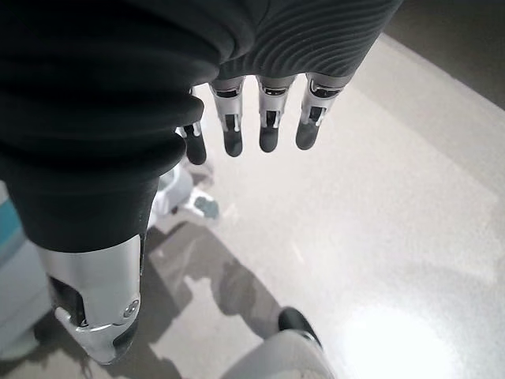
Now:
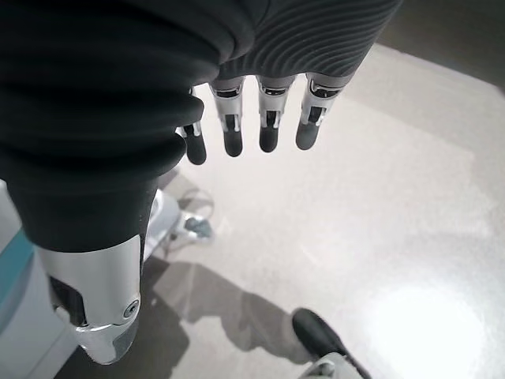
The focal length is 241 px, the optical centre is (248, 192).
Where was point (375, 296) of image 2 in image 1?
[365, 314]
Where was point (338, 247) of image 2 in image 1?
[339, 258]
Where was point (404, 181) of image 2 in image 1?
[421, 209]
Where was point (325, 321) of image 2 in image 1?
[310, 325]
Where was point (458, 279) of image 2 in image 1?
[451, 316]
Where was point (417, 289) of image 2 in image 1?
[407, 316]
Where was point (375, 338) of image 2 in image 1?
[354, 353]
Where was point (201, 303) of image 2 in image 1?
[193, 280]
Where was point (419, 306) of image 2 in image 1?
[405, 333]
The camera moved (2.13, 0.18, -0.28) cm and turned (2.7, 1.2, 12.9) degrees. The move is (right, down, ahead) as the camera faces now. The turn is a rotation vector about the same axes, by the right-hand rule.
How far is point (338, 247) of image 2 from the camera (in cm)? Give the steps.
Same point in image 1: (339, 258)
Lens distortion: small
Corrected for the turn = (339, 258) rotated by (-2.7, -1.2, -12.9) degrees = (348, 248)
Shift in x = 348 - 338 = 10 px
Pixels from centre = 348 - 248 = 100 px
Depth = (focal length · move right - pixels from centre · move ahead) / shift = (241 · 2.13 - 100 · (-0.28)) / 10 = (513.33 - (-28)) / 10 = 541.33 / 10 = 54.1 cm
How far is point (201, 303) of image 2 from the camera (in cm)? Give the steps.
Same point in image 1: (193, 280)
Lens distortion: small
Corrected for the turn = (193, 280) rotated by (-2.7, -1.2, -12.9) degrees = (209, 304)
Shift in x = 209 - 201 = 8 px, too small to triangulate
Depth ≈ 57.7 cm
